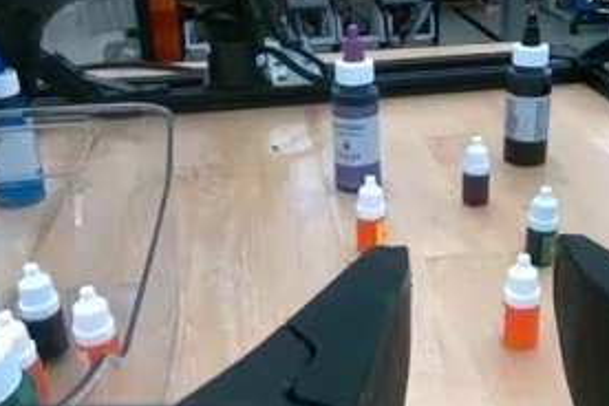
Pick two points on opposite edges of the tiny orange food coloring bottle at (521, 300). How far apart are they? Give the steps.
Real span ≈ 4.7 cm
Edges: (521, 254), (521, 349)
Span in pixels = 349 − 254 = 95 px
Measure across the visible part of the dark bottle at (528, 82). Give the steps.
Real span ≈ 12.3 cm
Edges: (524, 166), (532, 12)
Span in pixels = √((532 − 524)² + (166 − 12)²) = 154 px
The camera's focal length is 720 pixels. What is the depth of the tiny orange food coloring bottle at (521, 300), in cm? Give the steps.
Depth = focal length × real span ÷ span in pixels = 720 × 4.7 ÷ 95 = 35.6 cm
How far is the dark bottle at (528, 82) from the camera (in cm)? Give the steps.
Depth = focal length × real span ÷ span in pixels = 720 × 12.3 ÷ 154 = 57.5 cm
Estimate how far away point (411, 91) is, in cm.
74.0
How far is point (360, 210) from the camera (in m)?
0.438
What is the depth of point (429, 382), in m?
0.329
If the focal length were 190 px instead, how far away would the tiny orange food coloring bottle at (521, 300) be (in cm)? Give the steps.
Depth = focal length × real span ÷ span in pixels = 190 × 4.7 ÷ 95 = 9.4 cm
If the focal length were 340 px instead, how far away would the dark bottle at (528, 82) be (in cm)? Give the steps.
Depth = focal length × real span ÷ span in pixels = 340 × 12.3 ÷ 154 = 27.2 cm
